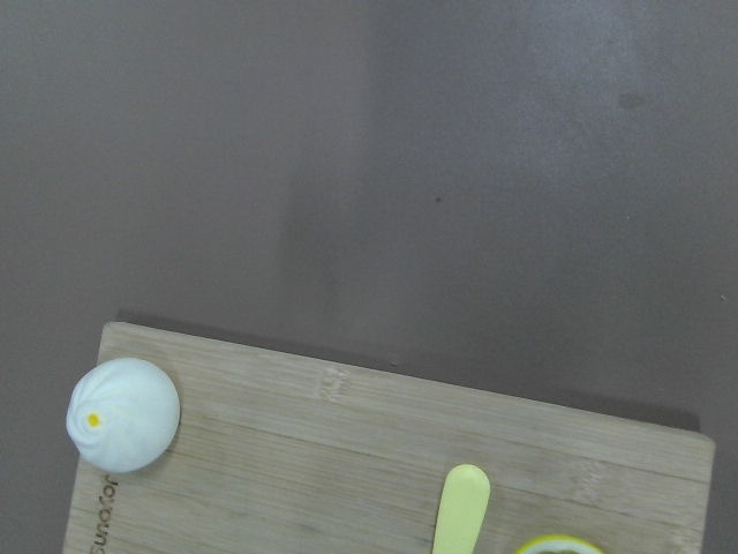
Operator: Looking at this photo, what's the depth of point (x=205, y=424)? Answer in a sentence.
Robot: Relative to the camera, point (x=205, y=424) sits at a depth of 29.7cm.
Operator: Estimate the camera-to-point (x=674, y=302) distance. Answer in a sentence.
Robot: Looking through the camera, point (x=674, y=302) is about 27.3cm away.
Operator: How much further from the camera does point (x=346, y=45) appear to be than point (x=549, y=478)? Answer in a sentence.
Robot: The camera's distance to point (x=346, y=45) is greater than its distance to point (x=549, y=478) by 5.6cm.
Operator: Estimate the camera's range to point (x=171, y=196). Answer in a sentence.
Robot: The distance from the camera to point (x=171, y=196) is 33.2cm.
